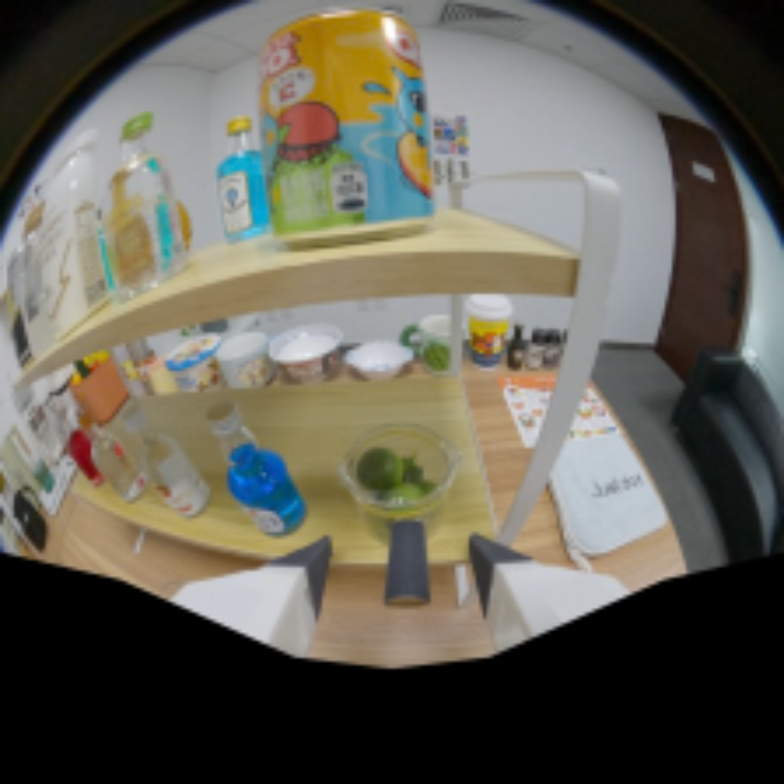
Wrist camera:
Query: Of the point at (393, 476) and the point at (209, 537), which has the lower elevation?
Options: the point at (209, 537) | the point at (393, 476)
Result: the point at (209, 537)
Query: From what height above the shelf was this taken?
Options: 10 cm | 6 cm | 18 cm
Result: 18 cm
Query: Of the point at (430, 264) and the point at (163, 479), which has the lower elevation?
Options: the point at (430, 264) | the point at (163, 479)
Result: the point at (163, 479)
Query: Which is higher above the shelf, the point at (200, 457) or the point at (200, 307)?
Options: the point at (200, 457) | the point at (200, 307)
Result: the point at (200, 307)
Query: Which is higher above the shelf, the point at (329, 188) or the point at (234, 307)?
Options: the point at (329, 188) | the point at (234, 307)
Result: the point at (329, 188)
